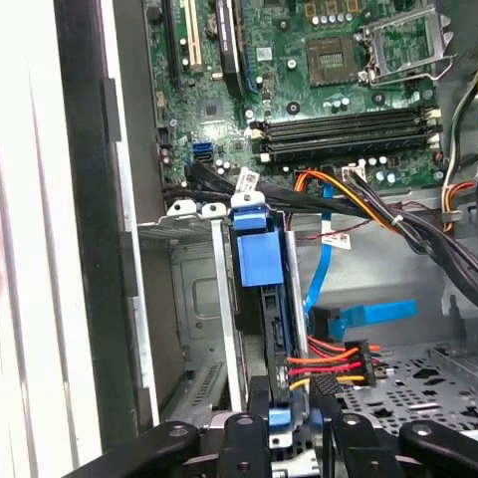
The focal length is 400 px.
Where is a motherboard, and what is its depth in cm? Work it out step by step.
Location: (278, 89)
Edges: (155, 95), (435, 95)
Size in the image = 435 - 155 = 280 px
Actual size ≈ 24.3 cm
Distance from the camera = focal length · actual size / size in the image = 400 · 24.3 / 280 = 34.7 cm
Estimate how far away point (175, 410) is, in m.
0.24
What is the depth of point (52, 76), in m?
0.36
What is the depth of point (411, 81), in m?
0.34
